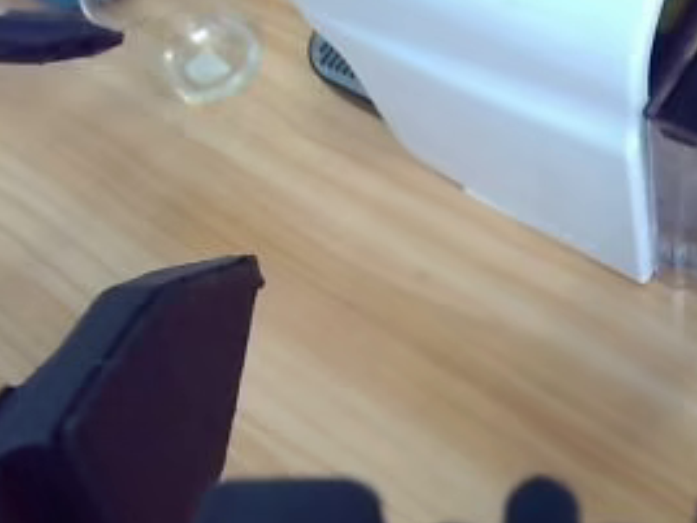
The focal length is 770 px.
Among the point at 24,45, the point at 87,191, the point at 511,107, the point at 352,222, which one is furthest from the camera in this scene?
the point at 87,191

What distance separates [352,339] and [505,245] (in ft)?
0.337

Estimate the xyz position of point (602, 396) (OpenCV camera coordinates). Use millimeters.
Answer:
(129, 70, 382)

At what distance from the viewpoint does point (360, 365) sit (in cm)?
44.2

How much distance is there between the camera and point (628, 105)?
25.4 centimetres

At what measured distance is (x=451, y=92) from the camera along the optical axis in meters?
0.339

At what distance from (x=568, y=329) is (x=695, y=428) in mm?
85

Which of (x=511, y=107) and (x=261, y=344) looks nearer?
(x=511, y=107)

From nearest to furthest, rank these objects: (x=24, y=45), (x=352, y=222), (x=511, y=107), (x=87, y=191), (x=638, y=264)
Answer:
(x=511, y=107), (x=638, y=264), (x=24, y=45), (x=352, y=222), (x=87, y=191)

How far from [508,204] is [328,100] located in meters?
0.155

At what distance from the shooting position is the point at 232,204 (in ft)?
1.699

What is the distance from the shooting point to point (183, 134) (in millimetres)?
555

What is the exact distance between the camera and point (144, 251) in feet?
1.732

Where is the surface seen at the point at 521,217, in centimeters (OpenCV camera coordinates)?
(9.6, -2.6, 43.2)

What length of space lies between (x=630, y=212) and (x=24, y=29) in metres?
0.315

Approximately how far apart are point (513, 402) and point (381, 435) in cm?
7.4

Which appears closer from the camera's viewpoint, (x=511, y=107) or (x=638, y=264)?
(x=511, y=107)

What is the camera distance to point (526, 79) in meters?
0.287

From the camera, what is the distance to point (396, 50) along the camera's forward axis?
0.346m

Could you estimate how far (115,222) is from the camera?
546mm

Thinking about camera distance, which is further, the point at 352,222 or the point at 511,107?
the point at 352,222

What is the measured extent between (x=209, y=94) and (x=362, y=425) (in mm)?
259

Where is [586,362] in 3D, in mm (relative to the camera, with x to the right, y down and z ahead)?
(124, 54, 393)
